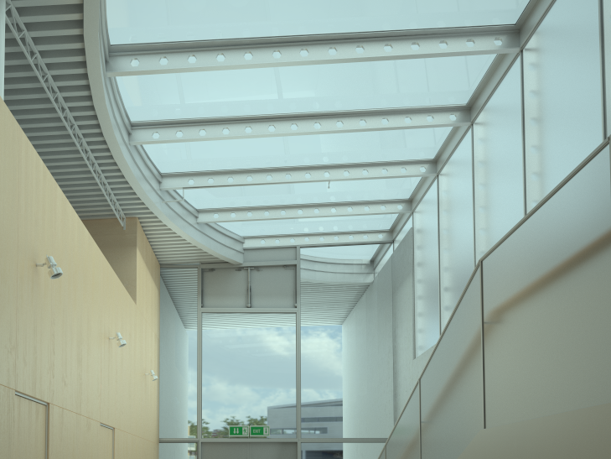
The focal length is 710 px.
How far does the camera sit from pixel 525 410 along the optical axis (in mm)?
3486

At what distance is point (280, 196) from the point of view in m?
12.9

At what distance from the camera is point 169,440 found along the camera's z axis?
1343 cm

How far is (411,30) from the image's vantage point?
8.55m

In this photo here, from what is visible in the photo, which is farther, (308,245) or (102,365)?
(308,245)

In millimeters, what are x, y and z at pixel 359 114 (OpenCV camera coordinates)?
(700, -1423, 10214)

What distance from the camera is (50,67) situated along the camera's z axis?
7.59 m

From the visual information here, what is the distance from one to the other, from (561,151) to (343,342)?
7807 mm

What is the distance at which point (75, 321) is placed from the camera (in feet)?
23.7

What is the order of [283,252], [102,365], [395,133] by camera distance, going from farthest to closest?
[283,252], [395,133], [102,365]

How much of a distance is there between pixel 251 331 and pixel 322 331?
1.42 meters

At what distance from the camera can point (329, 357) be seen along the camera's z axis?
14276 mm

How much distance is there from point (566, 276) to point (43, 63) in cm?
585

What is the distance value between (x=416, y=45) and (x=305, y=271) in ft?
21.9

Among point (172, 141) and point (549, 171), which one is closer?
point (549, 171)

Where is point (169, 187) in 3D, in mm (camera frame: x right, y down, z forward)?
(-2094, -614, 11506)

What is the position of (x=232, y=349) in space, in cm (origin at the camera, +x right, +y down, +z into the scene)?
(-145, 232, 1418)

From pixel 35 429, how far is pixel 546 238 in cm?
436

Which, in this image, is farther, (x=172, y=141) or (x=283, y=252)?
(x=283, y=252)

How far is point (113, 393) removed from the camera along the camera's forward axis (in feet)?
29.7

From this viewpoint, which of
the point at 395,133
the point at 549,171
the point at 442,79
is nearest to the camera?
the point at 549,171

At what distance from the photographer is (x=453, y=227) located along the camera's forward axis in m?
10.8

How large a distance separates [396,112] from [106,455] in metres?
5.86
